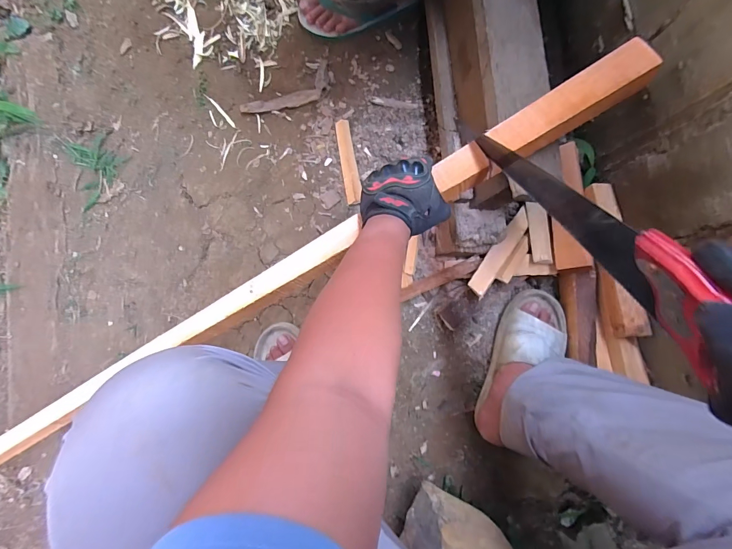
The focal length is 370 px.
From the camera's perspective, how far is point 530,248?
0.685m

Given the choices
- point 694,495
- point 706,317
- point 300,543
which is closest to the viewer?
point 300,543

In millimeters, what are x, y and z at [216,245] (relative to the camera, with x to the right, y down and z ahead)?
(-311, -61, 758)

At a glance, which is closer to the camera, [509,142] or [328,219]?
[509,142]

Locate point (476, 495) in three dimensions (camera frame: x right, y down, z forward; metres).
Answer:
(0.209, 0.420, 0.693)

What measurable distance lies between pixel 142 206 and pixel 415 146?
594mm

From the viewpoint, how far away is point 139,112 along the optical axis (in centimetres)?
79.8

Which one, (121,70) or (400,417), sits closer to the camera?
(400,417)

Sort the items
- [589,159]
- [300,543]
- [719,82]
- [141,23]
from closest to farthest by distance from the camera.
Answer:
[300,543], [719,82], [589,159], [141,23]

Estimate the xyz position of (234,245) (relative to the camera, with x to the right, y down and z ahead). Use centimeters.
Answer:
(-27.1, -6.1, 75.4)

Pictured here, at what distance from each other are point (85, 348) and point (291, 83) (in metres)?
0.691

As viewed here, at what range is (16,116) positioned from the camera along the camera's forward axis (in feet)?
2.499

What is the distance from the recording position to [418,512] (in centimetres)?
59.6

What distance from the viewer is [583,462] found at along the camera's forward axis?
1.546ft

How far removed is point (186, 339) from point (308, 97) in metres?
0.552

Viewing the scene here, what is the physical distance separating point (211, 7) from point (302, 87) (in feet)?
0.835

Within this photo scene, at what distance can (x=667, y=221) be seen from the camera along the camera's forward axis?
0.568 m

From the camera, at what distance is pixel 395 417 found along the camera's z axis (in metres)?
0.714

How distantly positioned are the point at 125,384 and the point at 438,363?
0.586 meters

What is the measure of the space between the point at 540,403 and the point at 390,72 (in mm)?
706

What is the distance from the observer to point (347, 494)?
0.196 metres

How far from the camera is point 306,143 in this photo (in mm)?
777
